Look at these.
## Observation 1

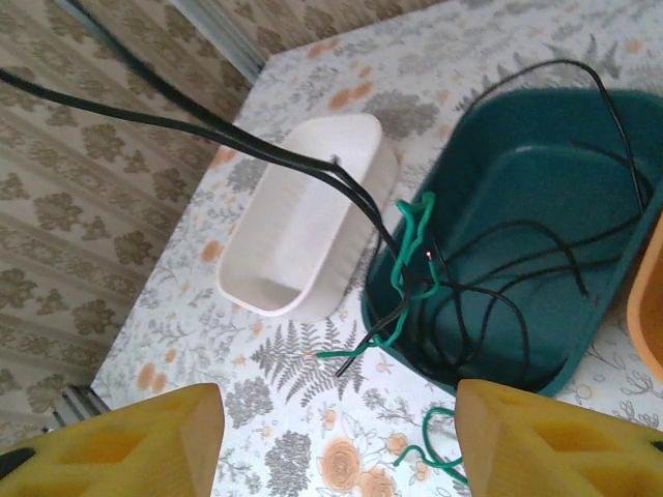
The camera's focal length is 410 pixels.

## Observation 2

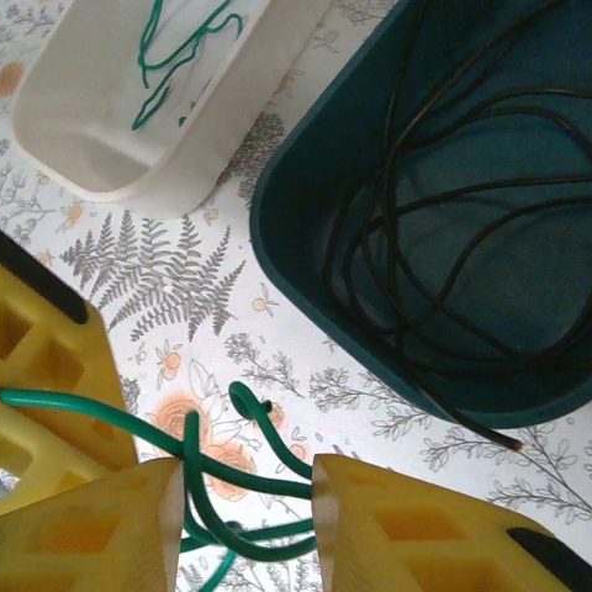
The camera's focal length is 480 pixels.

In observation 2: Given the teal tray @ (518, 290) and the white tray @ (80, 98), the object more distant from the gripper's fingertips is the white tray.
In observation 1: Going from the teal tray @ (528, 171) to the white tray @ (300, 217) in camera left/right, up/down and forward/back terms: 22.1 centimetres to the left, 3.1 centimetres down and 16.1 centimetres forward.
